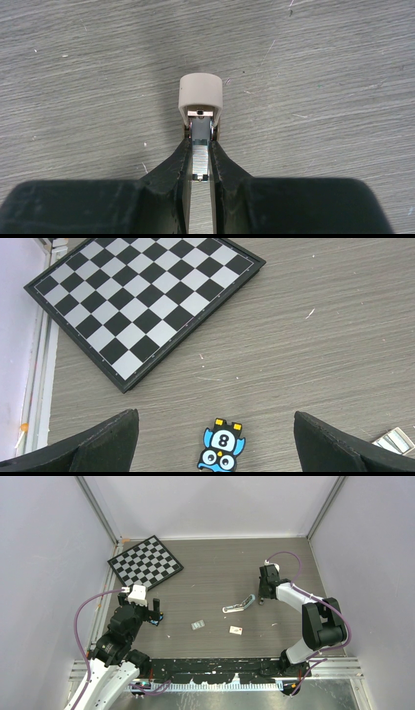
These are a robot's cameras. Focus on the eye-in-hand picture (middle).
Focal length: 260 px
distance camera the black-and-blue penguin gadget at pixel (222, 449)
(A) 33.3 centimetres (B) 64.7 centimetres
Answer: (A)
Project the fingertip-to-checkerboard at pixel (143, 297) vector onto the approach axis: how long is it?
(A) 19.6 centimetres (B) 30.9 centimetres
Answer: (B)
Is the checkerboard at pixel (143, 297) left or right of the gripper, and by how much?
(A) left 12.3 centimetres (B) right 12.3 centimetres
Answer: (A)
how much left or right till im lined up with the black-and-blue penguin gadget at pixel (222, 449)
Answer: right 0.5 centimetres
